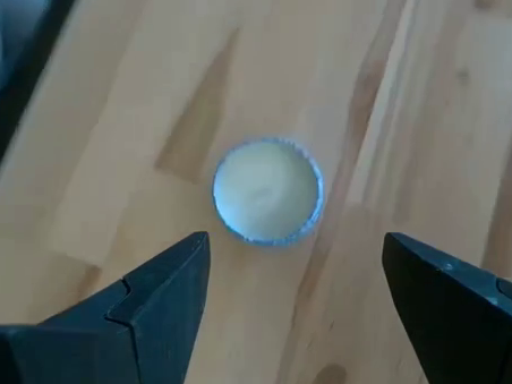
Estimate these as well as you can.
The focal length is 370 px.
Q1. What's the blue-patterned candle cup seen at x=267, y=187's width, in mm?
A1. 60 millimetres

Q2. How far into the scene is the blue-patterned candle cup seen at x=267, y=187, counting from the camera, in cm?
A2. 20.5 centimetres

